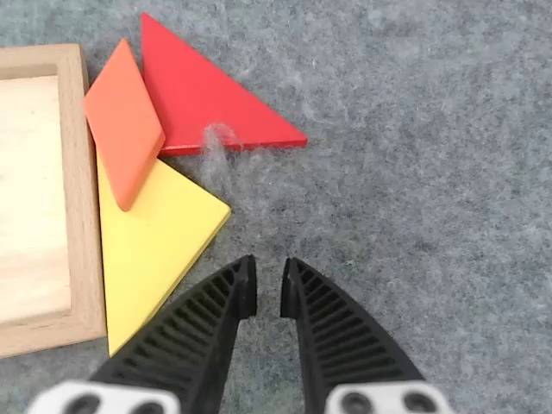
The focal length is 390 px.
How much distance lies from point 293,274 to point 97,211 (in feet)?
0.273

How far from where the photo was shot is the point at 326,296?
0.112 meters

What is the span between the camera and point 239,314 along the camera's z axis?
0.118 metres

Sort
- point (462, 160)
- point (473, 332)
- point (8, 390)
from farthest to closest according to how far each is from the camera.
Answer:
point (462, 160) → point (473, 332) → point (8, 390)

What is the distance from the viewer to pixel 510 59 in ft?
0.687

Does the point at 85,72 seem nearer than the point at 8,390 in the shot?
No

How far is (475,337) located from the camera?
0.533ft

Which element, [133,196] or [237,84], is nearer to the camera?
[133,196]

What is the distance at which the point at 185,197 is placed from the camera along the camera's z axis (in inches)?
5.99

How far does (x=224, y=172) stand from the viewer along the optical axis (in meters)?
0.167

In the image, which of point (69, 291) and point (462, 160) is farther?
point (462, 160)

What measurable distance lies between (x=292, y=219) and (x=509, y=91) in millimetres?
136

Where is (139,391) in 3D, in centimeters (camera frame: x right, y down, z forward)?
(-2.8, 3.6, 7.5)

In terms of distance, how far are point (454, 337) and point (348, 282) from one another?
0.161ft

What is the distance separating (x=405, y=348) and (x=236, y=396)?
0.227ft

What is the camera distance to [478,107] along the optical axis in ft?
0.645

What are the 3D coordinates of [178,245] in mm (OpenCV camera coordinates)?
(-40, 14, 146)

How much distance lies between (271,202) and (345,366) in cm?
9.0

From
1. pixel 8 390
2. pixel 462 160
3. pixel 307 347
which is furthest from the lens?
pixel 462 160

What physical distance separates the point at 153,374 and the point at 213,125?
108mm

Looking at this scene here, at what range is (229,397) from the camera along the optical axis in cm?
14.3

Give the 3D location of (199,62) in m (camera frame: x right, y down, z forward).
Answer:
(-0.038, -0.064, 0.173)

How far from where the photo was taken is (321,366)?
0.288ft
